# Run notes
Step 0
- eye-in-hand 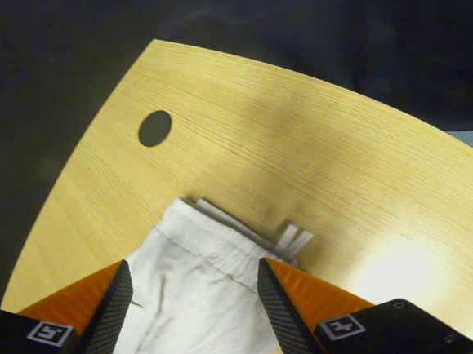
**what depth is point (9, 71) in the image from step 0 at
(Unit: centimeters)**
23.6 centimeters.

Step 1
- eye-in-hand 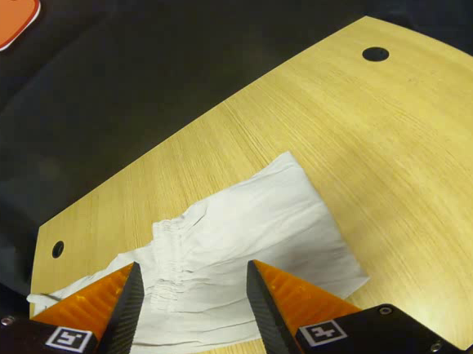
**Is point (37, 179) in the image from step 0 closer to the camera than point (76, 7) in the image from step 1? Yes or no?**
No.

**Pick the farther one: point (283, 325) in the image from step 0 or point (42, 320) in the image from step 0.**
Point (283, 325) in the image from step 0.

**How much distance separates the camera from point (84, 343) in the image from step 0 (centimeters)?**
6.0 centimeters.

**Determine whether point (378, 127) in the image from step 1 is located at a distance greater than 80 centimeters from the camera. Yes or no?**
No.

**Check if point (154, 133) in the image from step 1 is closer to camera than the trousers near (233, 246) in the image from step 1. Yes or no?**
No.

